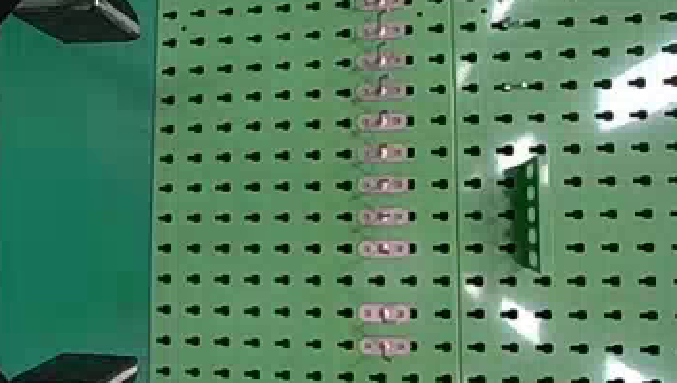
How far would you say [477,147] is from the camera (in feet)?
2.172

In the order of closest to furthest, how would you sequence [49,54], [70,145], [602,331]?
[49,54], [70,145], [602,331]

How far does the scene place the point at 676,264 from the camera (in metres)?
0.599

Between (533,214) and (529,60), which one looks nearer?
(533,214)

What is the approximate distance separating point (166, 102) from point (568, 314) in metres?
0.738

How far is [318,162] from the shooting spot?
67.0 centimetres

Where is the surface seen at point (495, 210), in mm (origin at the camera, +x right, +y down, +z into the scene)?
(241, 30, 635)

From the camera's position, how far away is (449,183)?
645 millimetres

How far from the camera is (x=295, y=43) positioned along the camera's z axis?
691mm

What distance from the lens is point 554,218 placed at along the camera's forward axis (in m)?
0.624

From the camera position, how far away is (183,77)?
70.9 cm

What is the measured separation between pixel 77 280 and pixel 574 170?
28.87 inches

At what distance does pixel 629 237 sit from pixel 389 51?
0.465 metres

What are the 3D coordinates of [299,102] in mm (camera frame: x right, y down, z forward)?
(-64, -144, 683)

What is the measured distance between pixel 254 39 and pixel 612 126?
1.940 feet

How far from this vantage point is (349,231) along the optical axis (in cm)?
65.8

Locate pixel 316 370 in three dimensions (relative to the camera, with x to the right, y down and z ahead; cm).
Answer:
(-3.6, 29.1, 66.8)

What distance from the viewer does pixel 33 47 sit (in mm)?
487

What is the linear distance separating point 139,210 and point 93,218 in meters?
0.092

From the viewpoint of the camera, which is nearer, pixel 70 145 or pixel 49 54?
pixel 49 54

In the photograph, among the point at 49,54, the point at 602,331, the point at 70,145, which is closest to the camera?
the point at 49,54

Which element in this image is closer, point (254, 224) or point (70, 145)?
point (70, 145)

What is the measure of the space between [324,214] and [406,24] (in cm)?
33.5
